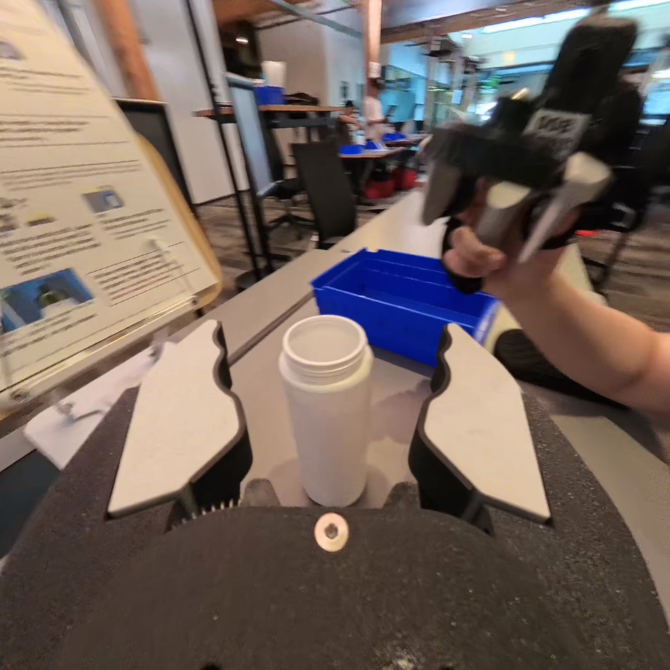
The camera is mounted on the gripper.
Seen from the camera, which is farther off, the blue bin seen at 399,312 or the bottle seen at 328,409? The blue bin.
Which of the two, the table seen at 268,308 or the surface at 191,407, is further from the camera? The table seen at 268,308.
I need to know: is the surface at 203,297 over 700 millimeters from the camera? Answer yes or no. No.
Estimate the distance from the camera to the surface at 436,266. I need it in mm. 572 millimeters.
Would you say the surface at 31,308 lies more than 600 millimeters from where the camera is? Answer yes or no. No.
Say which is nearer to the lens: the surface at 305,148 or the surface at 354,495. The surface at 354,495.
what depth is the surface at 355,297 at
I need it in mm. 456 millimeters.
